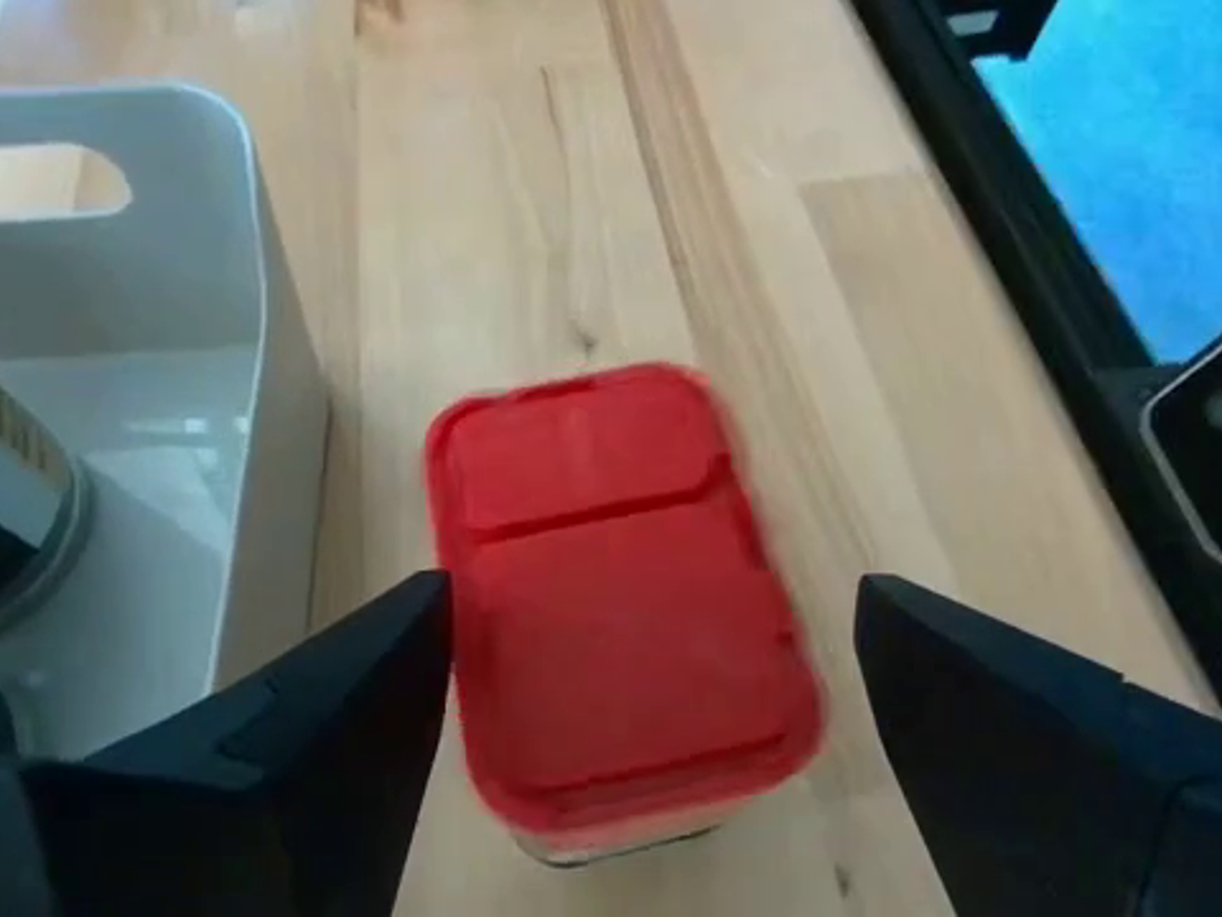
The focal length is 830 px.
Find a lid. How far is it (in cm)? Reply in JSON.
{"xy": [635, 676], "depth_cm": 10.6}
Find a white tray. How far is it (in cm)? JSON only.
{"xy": [120, 309], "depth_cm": 21.8}
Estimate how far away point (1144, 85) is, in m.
0.282
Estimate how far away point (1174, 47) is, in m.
0.291
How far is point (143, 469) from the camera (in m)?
0.217
